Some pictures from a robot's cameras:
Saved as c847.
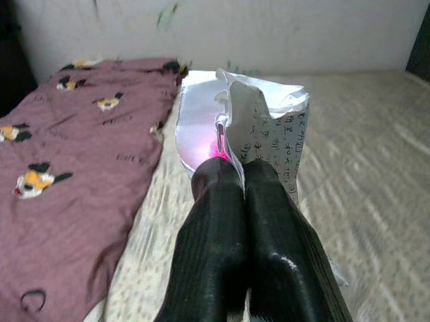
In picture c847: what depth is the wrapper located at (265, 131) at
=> I'd say 118 mm.
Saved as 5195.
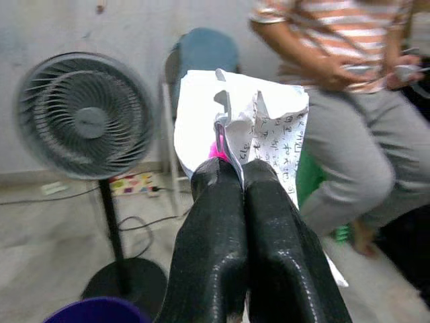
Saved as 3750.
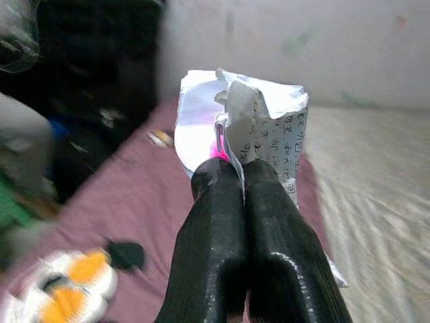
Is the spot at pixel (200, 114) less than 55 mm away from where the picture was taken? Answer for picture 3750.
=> no
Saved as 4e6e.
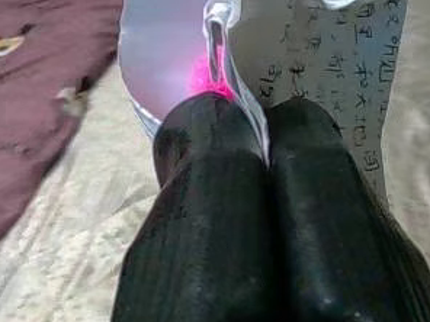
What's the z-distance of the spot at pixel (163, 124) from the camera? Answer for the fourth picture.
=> Around 99 mm.
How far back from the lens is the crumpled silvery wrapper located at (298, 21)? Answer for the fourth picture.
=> Around 116 mm.
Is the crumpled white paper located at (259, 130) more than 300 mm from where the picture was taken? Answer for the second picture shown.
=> no
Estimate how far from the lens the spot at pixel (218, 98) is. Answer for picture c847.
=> Somewhere near 111 mm.
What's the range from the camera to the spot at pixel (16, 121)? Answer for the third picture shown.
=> Depth: 843 mm.
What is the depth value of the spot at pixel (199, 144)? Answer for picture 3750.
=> Its depth is about 114 mm.
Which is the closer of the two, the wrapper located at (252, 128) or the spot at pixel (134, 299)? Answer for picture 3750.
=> The wrapper located at (252, 128) is the nearer one.
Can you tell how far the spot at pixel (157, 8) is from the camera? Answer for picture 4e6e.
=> 115 mm, roughly.
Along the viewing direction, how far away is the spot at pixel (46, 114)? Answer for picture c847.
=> Looks like 944 mm.
